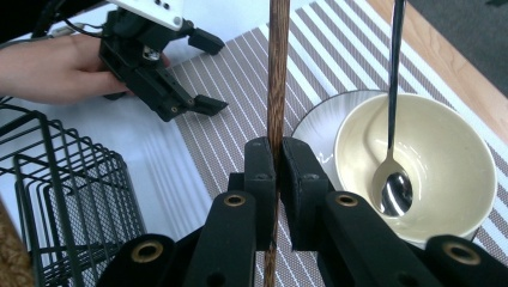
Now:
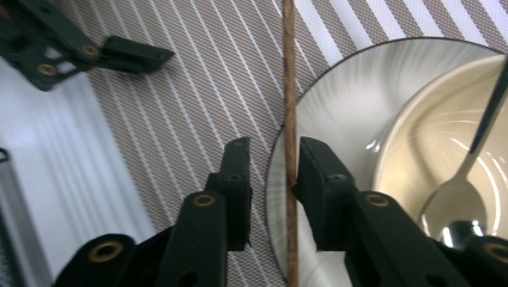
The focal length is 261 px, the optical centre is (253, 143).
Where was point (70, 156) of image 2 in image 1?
[162, 165]
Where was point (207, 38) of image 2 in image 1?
[244, 96]
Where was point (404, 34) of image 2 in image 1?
[356, 87]
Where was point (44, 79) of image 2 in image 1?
[170, 115]
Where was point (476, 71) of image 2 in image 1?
[378, 100]
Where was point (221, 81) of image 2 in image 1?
[253, 119]
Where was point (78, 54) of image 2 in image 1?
[185, 103]
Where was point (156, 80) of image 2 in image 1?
[215, 120]
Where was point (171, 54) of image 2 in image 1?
[226, 104]
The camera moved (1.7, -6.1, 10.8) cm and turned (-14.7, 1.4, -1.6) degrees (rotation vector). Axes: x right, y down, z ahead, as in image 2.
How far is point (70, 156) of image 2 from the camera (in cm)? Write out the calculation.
Same point in image 1: (162, 165)
Lens distortion: small
Corrected for the turn = (162, 165) rotated by (14.7, -1.4, 1.6) degrees = (154, 95)
Parallax in x = 154 - 70 = 84 px
Pixels from centre = 154 - 253 = -99 px
Depth = (focal length * move right - pixels from centre * move ahead) / parallax = (261 * 1.7 - (-99) * 10.8) / 84 = (443.7 - (-1069.2)) / 84 = 1512.9 / 84 = 18.0 cm
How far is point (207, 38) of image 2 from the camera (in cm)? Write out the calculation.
Same point in image 1: (244, 96)
Lens distortion: small
Corrected for the turn = (244, 96) rotated by (14.7, -1.4, 1.6) degrees = (239, 21)
Parallax in x = 239 - 207 = 32 px
Pixels from centre = 239 - 253 = -14 px
Depth = (focal length * move right - pixels from centre * move ahead) / parallax = (261 * 1.7 - (-14) * 10.8) / 32 = (443.7 - (-151.2)) / 32 = 594.9 / 32 = 18.6 cm
